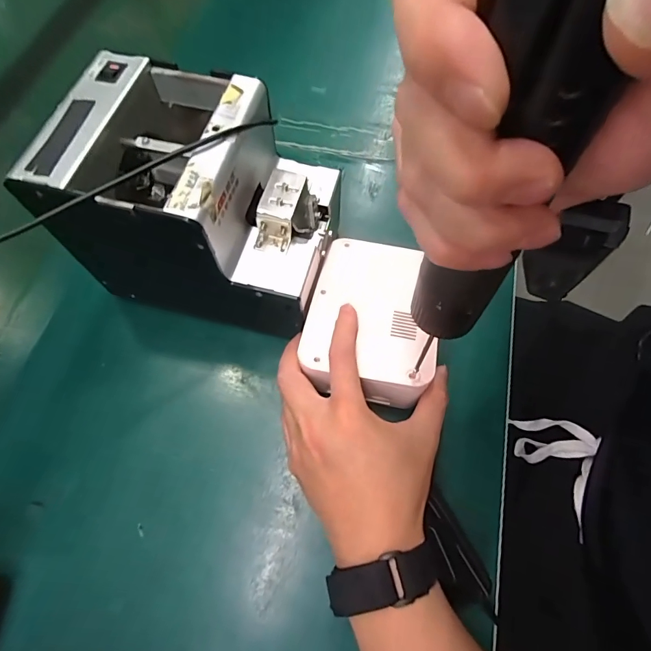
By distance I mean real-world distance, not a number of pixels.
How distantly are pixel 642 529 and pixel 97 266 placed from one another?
1.542 ft

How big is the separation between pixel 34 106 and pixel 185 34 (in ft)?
0.803

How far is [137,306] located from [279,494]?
20.4 centimetres

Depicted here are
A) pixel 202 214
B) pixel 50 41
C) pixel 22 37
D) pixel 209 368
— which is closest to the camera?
pixel 202 214

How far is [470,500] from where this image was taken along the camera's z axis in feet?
0.968

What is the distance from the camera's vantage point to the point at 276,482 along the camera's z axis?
1.013ft

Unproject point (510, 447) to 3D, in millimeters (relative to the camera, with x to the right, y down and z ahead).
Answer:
(191, 127, 414)

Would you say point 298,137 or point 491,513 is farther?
point 298,137

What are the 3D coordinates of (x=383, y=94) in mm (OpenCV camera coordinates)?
(69, -273, 484)

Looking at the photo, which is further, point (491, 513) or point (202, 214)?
point (491, 513)

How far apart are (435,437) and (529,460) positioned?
191 millimetres

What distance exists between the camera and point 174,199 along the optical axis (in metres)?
0.236

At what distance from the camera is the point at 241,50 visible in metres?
0.625

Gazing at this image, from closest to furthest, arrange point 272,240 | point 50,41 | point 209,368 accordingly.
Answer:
point 272,240, point 209,368, point 50,41

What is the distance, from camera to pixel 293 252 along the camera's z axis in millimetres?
302

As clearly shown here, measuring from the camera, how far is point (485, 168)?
105 millimetres

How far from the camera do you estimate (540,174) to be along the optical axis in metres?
0.106

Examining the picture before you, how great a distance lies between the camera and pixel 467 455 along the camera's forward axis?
0.313m

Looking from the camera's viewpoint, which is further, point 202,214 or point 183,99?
point 183,99

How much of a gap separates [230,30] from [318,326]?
562 millimetres

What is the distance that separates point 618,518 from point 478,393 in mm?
157

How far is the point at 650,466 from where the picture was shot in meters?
0.314

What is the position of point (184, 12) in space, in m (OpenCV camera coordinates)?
(-0.208, -0.462, 0.609)
